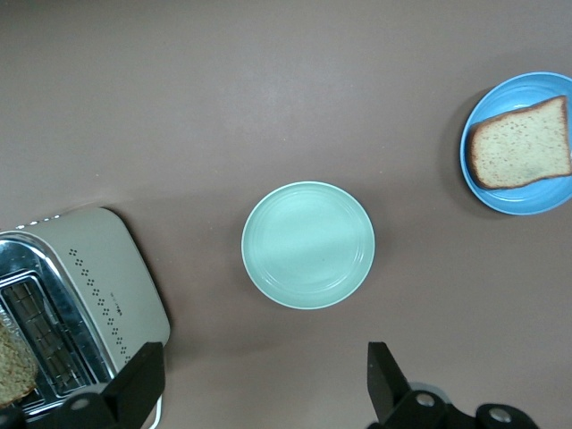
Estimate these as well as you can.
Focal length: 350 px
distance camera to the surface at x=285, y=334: 57.1 centimeters
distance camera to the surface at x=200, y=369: 58.7 centimeters
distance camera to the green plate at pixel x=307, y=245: 53.2 centimeters
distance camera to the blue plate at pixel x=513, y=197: 51.1 centimeters
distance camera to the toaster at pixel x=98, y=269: 42.3 centimeters
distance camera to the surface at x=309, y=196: 51.2 centimeters
